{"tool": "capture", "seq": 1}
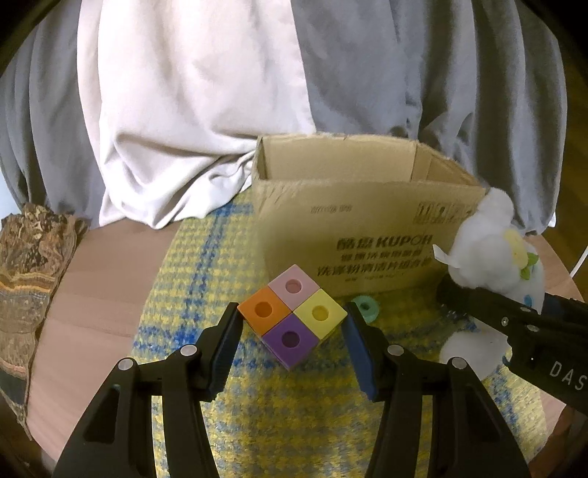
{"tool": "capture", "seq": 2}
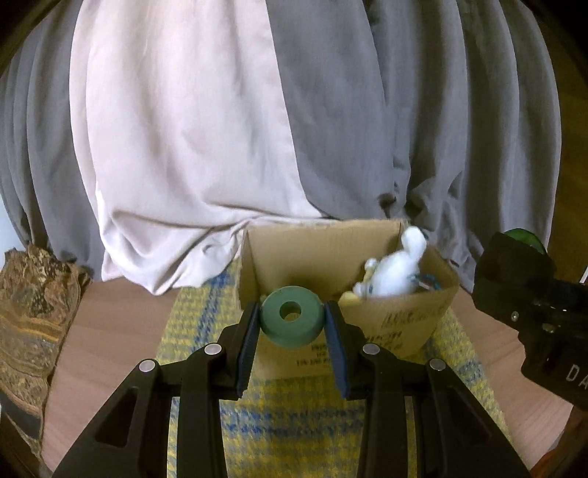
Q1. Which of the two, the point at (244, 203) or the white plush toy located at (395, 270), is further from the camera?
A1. the point at (244, 203)

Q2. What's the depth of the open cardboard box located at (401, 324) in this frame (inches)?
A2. roughly 8.3 inches

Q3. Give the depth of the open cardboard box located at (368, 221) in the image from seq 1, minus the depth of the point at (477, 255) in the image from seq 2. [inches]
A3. -7.7 inches

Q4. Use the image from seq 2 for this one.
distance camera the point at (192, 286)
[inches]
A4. roughly 16.6 inches

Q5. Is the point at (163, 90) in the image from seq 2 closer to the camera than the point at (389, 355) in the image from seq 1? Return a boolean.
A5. false

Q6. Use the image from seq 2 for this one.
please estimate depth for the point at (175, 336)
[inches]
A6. roughly 12.7 inches

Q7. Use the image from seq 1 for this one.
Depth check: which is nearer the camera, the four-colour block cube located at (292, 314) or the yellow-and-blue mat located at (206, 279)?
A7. the four-colour block cube

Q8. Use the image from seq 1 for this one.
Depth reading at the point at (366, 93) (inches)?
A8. roughly 12.3 inches

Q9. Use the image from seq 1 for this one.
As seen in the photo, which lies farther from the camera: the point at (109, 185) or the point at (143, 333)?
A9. the point at (109, 185)

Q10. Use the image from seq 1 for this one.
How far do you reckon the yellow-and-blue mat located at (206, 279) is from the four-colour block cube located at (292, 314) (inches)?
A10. roughly 8.4 inches

